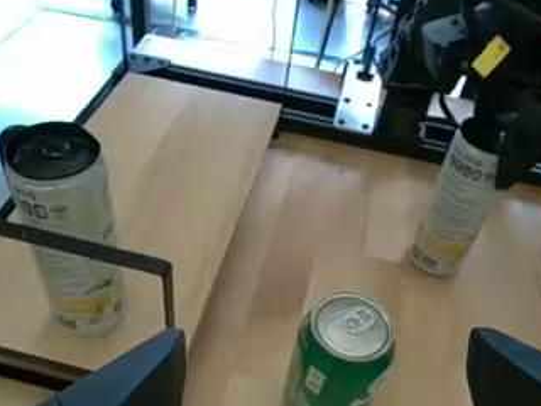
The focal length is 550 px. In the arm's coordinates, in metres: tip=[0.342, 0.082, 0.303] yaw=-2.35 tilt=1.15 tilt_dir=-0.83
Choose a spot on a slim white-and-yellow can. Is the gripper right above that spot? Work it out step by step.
Slim white-and-yellow can: at (460, 200)
Spot straight below the gripper: below the picture
Error right in the picture ≈ 0.179 m
Error up in the picture ≈ 0.315 m
Picture right, in the arm's axes = (cos(yaw), sin(yaw)) = (cos(-2.35), sin(-2.35)) = (-0.703, -0.711)
Picture up, in the arm's axes = (-sin(yaw), cos(yaw)) = (0.711, -0.703)
Move = error right · picture right + error up · picture up = 0.179 · (-0.703, -0.711) + 0.315 · (0.711, -0.703) = (0.098, -0.349) m
New position = tip + move = (0.342, 0.082) + (0.098, -0.349) = (0.440, -0.267) m
Distance to move = √(0.098² + (-0.349)²) = 0.362 m
Lined up (within 0.02 m)? 0.362 ≥ 0.02, so no
